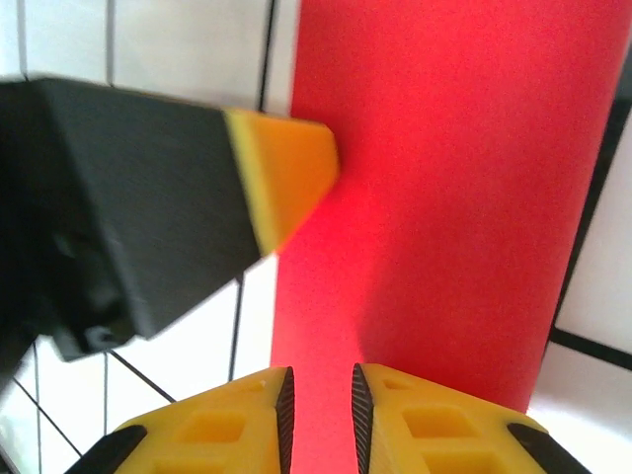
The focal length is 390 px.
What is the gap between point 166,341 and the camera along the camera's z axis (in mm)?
188

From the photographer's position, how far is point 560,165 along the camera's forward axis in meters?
0.086

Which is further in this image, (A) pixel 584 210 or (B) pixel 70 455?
(B) pixel 70 455

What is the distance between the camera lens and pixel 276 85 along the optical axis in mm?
130

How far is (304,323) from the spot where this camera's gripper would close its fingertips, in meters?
0.043

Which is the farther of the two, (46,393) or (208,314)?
(46,393)

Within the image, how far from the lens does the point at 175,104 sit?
77mm

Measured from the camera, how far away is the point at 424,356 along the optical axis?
0.110m

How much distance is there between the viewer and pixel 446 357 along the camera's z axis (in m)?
0.106

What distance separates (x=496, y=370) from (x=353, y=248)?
0.051 m

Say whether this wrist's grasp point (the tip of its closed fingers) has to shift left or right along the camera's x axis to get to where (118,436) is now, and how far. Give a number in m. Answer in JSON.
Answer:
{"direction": "left", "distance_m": 0.033}

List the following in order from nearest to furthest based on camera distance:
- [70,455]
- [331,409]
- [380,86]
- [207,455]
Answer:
1. [207,455]
2. [380,86]
3. [331,409]
4. [70,455]

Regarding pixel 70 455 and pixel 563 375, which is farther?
pixel 70 455

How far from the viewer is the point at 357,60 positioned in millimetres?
111

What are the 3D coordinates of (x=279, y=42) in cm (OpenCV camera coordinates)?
(-1.2, -6.5, 12.7)

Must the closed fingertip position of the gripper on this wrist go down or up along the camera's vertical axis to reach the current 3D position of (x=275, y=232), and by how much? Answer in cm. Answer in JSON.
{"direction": "up", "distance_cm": 3.6}

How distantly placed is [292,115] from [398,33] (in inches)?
1.59

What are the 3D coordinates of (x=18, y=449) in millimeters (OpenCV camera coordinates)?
(-266, 187, 347)

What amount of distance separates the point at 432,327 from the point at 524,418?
0.143ft

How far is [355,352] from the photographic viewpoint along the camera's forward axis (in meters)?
0.124

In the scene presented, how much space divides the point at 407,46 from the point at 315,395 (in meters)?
0.113

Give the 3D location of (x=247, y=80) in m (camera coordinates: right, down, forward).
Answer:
(-0.024, -0.057, 0.137)

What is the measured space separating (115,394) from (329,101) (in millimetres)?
210

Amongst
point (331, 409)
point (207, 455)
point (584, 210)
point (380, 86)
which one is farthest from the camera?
point (331, 409)

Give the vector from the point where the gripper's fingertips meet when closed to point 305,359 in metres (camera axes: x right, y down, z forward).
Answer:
(-0.006, 0.007, 0.043)

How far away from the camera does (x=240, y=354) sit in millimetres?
158

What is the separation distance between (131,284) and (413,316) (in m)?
0.073
